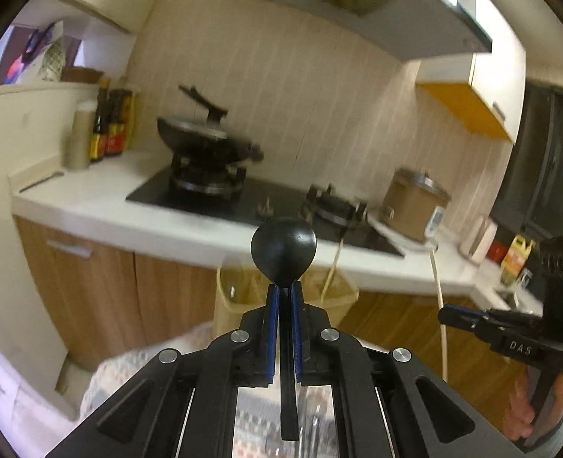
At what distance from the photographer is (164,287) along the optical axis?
0.426 metres

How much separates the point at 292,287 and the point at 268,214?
41.0 cm

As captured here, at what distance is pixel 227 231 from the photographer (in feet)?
1.417

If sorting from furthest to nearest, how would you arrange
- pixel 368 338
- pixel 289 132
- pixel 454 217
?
pixel 454 217, pixel 289 132, pixel 368 338

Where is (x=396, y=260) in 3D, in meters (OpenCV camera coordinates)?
(0.311, 0.085, 0.566)

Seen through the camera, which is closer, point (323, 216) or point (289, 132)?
point (323, 216)

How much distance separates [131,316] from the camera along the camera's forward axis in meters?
0.453

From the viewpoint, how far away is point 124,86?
546 millimetres

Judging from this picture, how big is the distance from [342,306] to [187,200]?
392mm

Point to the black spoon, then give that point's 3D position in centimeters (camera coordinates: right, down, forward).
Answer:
(283, 250), at (0.1, 1.1, 12.1)

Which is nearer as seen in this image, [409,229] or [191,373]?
[191,373]

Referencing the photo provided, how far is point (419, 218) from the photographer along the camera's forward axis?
2.475ft

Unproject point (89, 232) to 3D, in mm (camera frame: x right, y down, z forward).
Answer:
(-364, 4, 326)

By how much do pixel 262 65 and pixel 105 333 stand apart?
41.73 inches

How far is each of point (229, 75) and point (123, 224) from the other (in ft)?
2.341

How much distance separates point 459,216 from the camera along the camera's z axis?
1.053 meters

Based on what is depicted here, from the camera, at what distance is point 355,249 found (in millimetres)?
541

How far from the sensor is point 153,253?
36.8cm
